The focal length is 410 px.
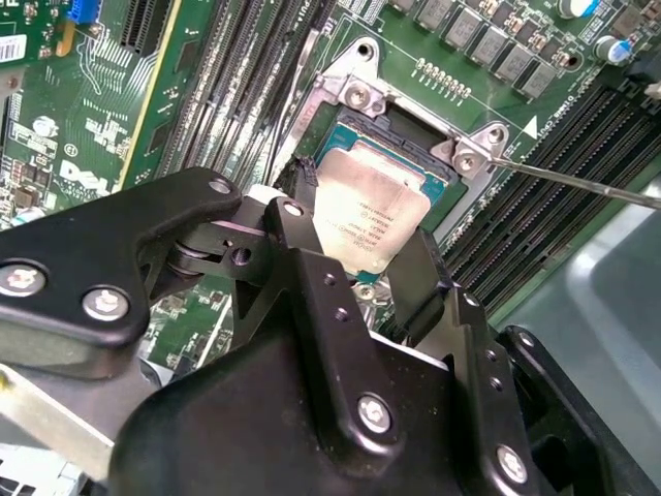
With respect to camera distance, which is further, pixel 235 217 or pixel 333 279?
pixel 235 217

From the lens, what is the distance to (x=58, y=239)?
0.226 feet

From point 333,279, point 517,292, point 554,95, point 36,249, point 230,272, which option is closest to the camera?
point 36,249

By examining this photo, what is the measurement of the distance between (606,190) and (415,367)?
6.6 centimetres

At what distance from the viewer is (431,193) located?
15.4 centimetres

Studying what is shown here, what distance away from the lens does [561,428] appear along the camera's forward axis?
0.10 meters

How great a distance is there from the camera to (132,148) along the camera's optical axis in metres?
0.12

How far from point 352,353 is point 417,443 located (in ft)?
0.06

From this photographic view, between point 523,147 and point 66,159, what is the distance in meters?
0.18

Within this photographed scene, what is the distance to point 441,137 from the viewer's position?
0.15 meters

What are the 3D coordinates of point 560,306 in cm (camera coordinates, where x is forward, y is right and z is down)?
(17.1, 9.7, 2.6)

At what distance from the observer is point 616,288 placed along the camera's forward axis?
0.509 ft

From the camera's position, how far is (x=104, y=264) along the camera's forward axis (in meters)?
0.07

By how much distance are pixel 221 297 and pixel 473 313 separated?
124 millimetres

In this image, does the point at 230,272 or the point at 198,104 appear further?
the point at 198,104

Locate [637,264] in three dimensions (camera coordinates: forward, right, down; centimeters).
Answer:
(15.3, 11.7, 0.7)

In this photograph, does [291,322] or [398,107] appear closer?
[291,322]

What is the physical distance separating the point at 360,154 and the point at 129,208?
85 millimetres

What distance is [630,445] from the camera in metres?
0.12

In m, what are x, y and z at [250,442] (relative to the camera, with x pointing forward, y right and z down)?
(0.057, -0.011, 0.028)

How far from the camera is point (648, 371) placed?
5.13 inches

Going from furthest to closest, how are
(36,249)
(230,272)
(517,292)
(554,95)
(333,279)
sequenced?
(517,292) > (554,95) > (230,272) > (333,279) > (36,249)
